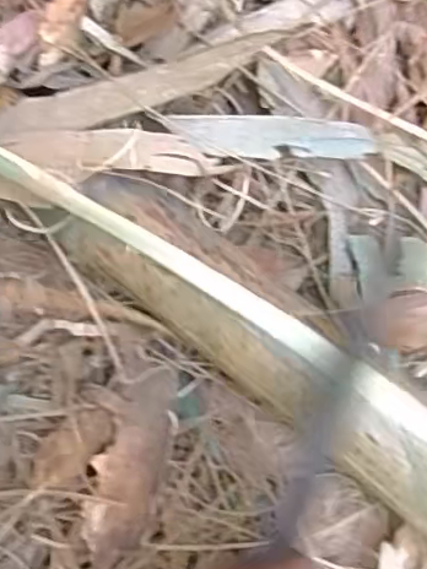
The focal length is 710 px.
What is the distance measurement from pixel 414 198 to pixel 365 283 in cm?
7.0

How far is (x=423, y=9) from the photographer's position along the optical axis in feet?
1.538

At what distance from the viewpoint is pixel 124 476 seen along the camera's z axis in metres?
0.443

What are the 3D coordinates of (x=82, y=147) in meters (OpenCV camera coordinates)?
(-0.075, -0.081, 0.419)

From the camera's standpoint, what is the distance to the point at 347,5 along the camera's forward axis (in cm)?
47.3

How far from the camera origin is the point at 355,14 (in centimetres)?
46.9

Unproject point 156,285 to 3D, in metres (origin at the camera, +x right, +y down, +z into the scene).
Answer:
(-0.032, -0.001, 0.423)

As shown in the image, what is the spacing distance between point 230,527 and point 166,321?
12.7 centimetres

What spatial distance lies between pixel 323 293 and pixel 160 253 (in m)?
0.122

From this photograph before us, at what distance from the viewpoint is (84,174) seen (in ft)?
1.358

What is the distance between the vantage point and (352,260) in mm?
465

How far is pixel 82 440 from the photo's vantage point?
1.537 feet

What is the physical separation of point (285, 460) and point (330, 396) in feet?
0.240

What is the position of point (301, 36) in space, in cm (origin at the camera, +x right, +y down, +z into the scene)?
(6.0, -16.9, 46.5)

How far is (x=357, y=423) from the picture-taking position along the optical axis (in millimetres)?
412

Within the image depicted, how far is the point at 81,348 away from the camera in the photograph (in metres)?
0.510

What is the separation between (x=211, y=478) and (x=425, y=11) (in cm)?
34.6
